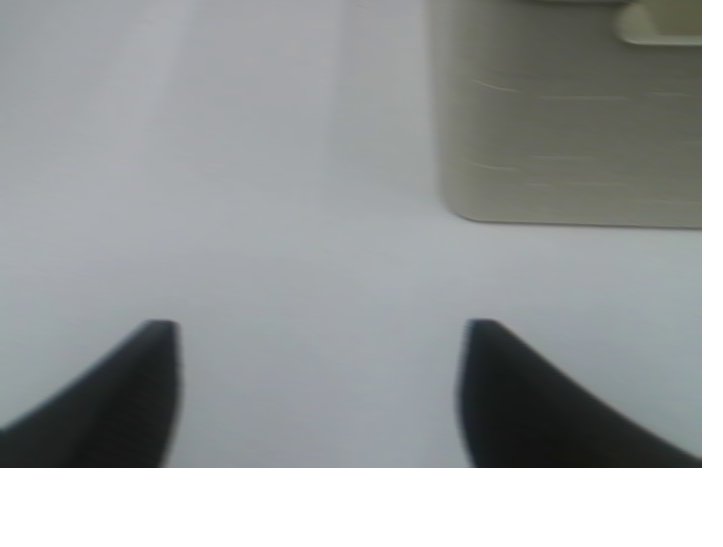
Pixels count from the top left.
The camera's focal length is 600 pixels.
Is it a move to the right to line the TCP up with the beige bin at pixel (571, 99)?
yes

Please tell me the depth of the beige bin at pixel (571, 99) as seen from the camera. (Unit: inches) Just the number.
12.7

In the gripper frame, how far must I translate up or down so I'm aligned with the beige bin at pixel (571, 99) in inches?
0.5 up

